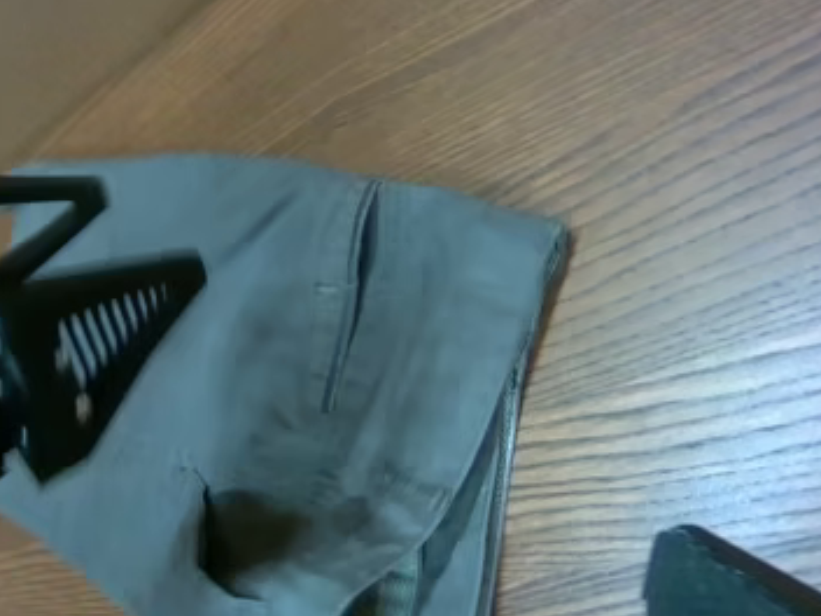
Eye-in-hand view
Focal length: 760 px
### How far forward is the shorts near (334, 383), measured from the fingertips along where the gripper points, in cm?
28.7cm

### Sideways, where's the shorts near (334, 383) compared to the fingertips, in cm?
right: 1.5cm

